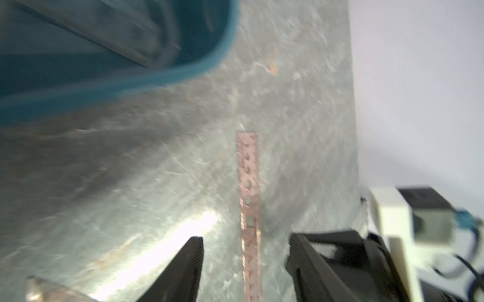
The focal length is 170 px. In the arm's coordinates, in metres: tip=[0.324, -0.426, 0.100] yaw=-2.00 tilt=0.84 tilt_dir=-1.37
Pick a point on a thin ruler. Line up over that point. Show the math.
Thin ruler: at (247, 156)
Where the gripper would land: (185, 207)
Error right in the image ≈ 0.075 m
Error up in the image ≈ 0.041 m
Image right, in the arm's axes = (cos(yaw), sin(yaw)) = (cos(-2.00), sin(-2.00)) = (-0.416, -0.909)
Image up, in the arm's axes = (-sin(yaw), cos(yaw)) = (0.909, -0.416)
Move = error right × image right + error up × image up = 0.075 × (-0.416, -0.909) + 0.041 × (0.909, -0.416) = (0.006, -0.085) m
Target = tip + move = (0.324, -0.426) + (0.006, -0.085) = (0.330, -0.511) m
Distance to move = √(0.006² + (-0.085)²) = 0.085 m
Already lined up (within 0.02 m)? 0.085 ≥ 0.02, so no
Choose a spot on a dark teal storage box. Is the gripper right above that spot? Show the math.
Dark teal storage box: at (73, 74)
Where the gripper would land: (185, 207)
Error right in the image ≈ -0.071 m
Error up in the image ≈ 0.094 m
Image right, in the arm's axes = (cos(yaw), sin(yaw)) = (cos(-2.00), sin(-2.00)) = (-0.416, -0.909)
Image up, in the arm's axes = (-sin(yaw), cos(yaw)) = (0.909, -0.416)
Move = error right × image right + error up × image up = -0.071 × (-0.416, -0.909) + 0.094 × (0.909, -0.416) = (0.115, 0.025) m
Target = tip + move = (0.324, -0.426) + (0.115, 0.025) = (0.439, -0.401) m
Distance to move = √(0.115² + 0.025²) = 0.118 m
Lined up (within 0.02 m)? 0.118 ≥ 0.02, so no
